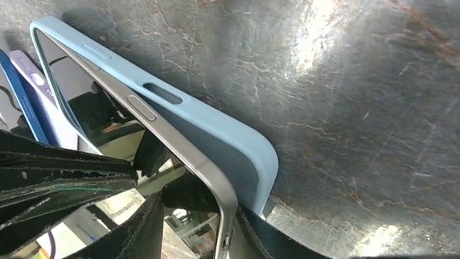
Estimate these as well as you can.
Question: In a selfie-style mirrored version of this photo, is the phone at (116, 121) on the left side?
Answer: no

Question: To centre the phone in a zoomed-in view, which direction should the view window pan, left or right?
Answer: left

